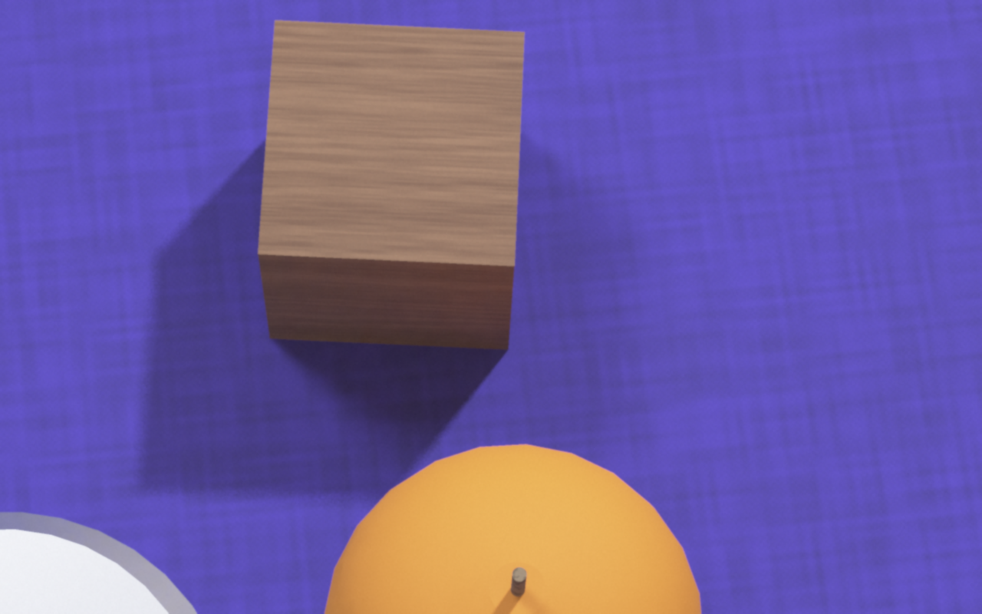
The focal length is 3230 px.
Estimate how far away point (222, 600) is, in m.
0.617
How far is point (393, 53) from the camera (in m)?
0.605
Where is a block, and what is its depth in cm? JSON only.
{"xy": [391, 184], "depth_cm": 59.6}
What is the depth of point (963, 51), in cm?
65.9
